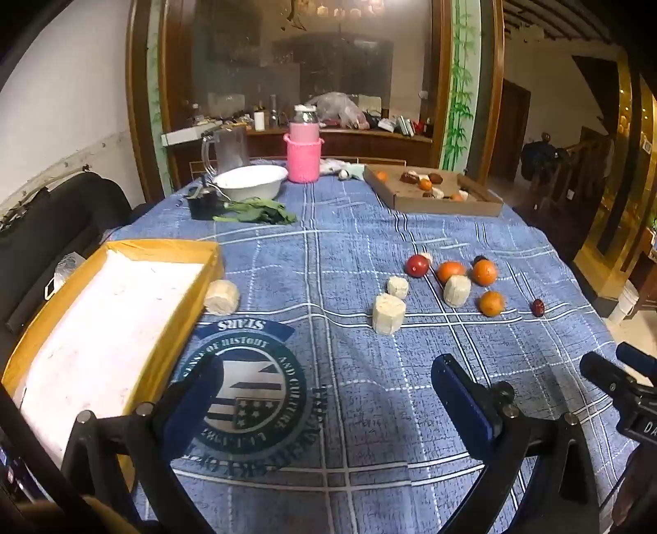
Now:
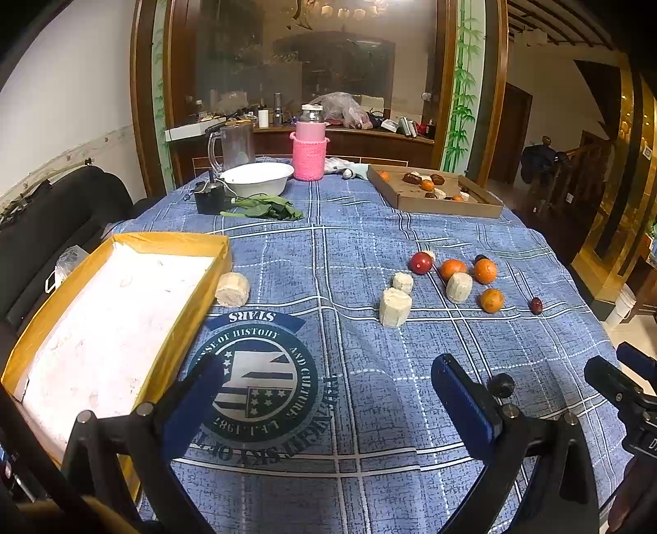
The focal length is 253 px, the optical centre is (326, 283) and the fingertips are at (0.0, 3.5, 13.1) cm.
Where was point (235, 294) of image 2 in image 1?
[224, 302]
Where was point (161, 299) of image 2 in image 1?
[153, 307]
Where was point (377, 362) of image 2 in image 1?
[369, 372]
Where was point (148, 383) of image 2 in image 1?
[135, 393]
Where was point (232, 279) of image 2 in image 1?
[221, 286]
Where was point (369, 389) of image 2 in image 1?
[359, 401]
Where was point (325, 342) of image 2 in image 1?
[315, 352]
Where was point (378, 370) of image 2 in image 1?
[369, 381]
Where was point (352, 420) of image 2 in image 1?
[341, 433]
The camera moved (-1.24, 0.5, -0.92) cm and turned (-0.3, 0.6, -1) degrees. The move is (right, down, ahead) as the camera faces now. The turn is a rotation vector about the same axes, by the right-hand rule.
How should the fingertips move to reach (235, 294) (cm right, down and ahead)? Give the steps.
Same point in image 1: (224, 302)
Lens distortion: too large to triangulate
Depth ~ 24.7 cm
Right of the camera ~ -9.2 cm
Down from the camera ~ 1.1 cm
Offset = (right, down, depth) - fingertips = (-9.2, 1.1, 24.7) - (0.0, 3.5, 13.1) = (-9.2, -2.4, 11.6) cm
If I closed now, would that point be between the fingertips? no
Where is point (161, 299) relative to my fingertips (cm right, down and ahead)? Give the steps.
Same point in image 1: (153, 307)
Lens distortion: too large to triangulate
Depth ~ 26.0 cm
Right of the camera ~ -20.0 cm
Down from the camera ~ 1.9 cm
Offset = (right, down, depth) - fingertips = (-20.0, 1.9, 26.0) - (0.0, 3.5, 13.1) = (-20.0, -1.6, 12.9) cm
If I closed now, would that point be between the fingertips? no
